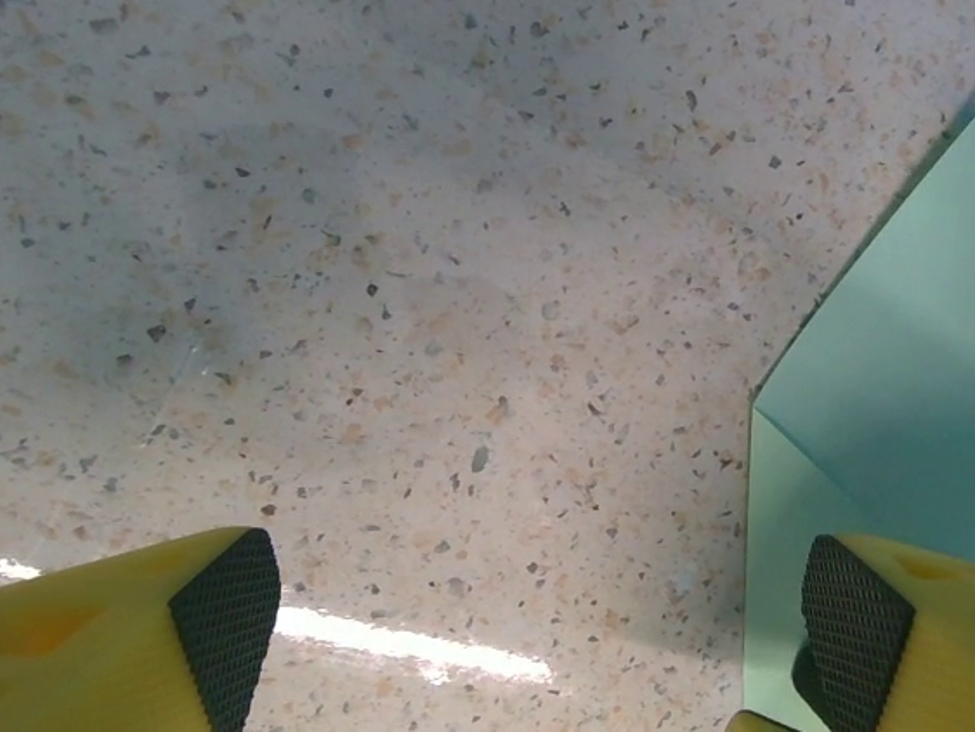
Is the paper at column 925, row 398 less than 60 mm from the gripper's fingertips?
no

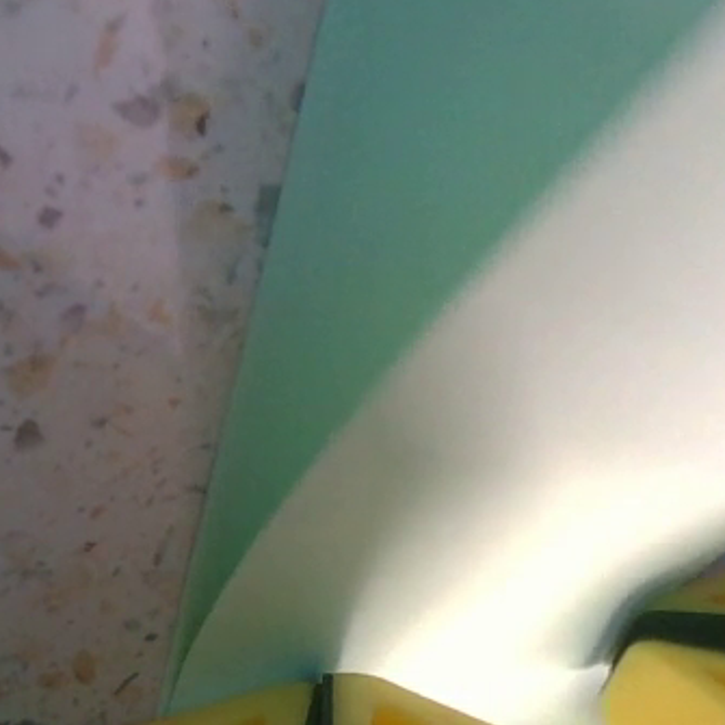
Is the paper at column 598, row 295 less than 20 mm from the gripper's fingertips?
no

